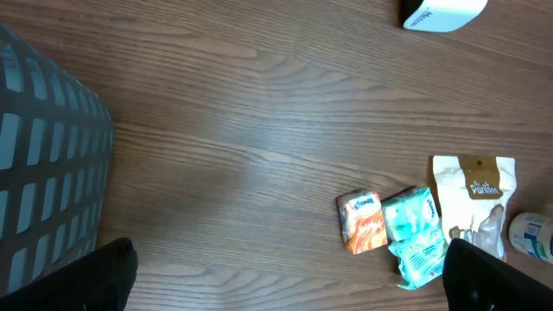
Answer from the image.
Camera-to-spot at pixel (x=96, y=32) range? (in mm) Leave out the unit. 320
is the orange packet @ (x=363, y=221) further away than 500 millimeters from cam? no
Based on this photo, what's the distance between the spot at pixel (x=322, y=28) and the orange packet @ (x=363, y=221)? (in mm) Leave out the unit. 262
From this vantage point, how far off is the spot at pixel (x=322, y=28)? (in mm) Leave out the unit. 376
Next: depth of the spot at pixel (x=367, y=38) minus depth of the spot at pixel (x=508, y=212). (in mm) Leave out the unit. -59
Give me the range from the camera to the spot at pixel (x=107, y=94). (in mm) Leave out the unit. 325
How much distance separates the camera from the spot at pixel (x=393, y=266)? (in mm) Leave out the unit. 409
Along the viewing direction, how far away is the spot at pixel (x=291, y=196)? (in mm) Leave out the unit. 374
